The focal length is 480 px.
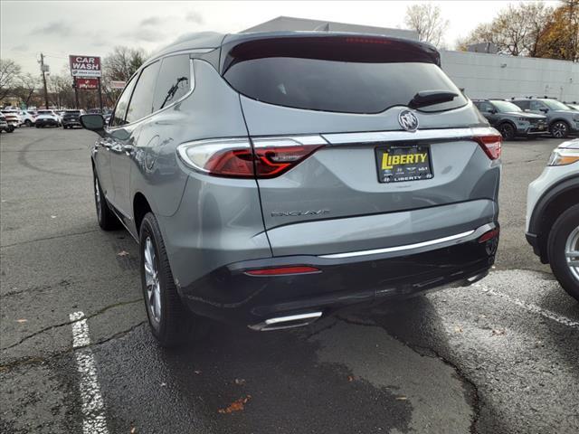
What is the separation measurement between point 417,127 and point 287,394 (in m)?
1.54

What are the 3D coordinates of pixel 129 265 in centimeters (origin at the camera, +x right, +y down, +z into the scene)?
(-155, 47, 462)

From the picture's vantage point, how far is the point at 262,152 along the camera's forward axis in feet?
6.97

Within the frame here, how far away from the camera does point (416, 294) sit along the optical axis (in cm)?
252

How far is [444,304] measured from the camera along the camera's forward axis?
3.62m

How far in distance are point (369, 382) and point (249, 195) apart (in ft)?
4.20

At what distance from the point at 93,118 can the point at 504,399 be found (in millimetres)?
4258

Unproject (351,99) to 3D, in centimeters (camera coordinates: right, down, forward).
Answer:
(31, -58, 236)

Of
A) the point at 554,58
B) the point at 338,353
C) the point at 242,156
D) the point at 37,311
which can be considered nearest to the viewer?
the point at 242,156

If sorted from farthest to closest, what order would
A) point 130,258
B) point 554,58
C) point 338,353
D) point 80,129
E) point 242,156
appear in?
point 554,58, point 80,129, point 130,258, point 338,353, point 242,156

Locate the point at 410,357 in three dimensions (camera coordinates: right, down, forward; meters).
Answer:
(0.73, 0.85, 2.88)

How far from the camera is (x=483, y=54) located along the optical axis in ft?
117

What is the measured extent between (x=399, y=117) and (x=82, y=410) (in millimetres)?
2174

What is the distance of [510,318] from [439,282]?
118 centimetres

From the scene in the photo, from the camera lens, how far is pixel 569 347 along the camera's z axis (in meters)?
2.94

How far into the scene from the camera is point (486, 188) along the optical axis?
2691 millimetres

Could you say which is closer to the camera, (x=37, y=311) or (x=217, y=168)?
(x=217, y=168)

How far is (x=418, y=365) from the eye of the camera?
2789 mm

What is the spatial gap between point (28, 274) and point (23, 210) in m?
3.31

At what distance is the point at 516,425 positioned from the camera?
2.26 metres

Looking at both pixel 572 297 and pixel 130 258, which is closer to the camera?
pixel 572 297

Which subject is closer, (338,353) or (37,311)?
(338,353)

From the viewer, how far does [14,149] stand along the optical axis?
20016 millimetres
